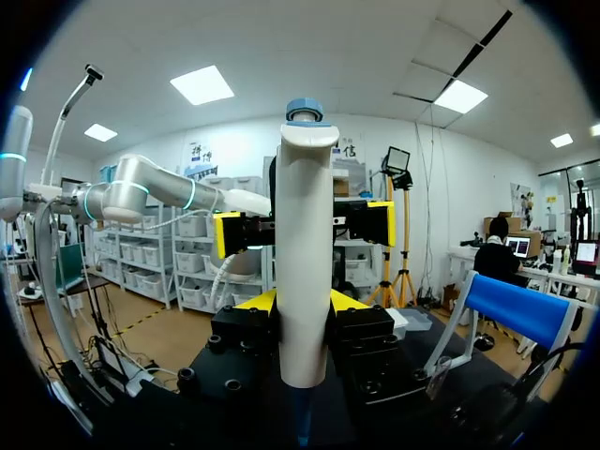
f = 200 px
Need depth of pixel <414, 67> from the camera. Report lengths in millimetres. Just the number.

1277

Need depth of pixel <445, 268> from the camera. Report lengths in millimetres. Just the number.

2248

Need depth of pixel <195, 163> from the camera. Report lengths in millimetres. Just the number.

2518

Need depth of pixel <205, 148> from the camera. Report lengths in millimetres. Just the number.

2523

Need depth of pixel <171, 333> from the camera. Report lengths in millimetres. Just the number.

1402

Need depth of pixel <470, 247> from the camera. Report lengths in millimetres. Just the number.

1659

